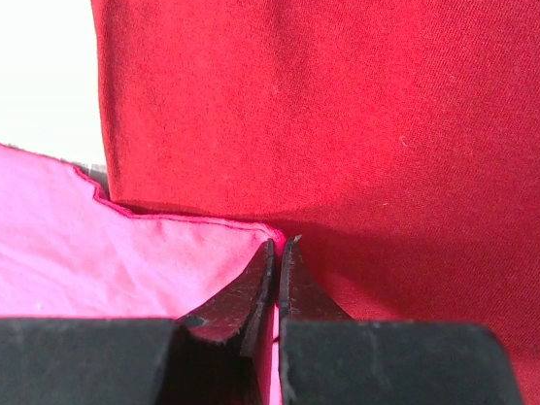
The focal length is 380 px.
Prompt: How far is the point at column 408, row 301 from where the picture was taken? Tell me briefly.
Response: Looks like 134mm.

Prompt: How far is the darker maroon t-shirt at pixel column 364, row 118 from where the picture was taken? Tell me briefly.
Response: Looks like 125mm.

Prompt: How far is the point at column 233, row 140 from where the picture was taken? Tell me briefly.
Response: Looks like 155mm.

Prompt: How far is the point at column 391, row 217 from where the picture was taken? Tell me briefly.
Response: Looks like 129mm.

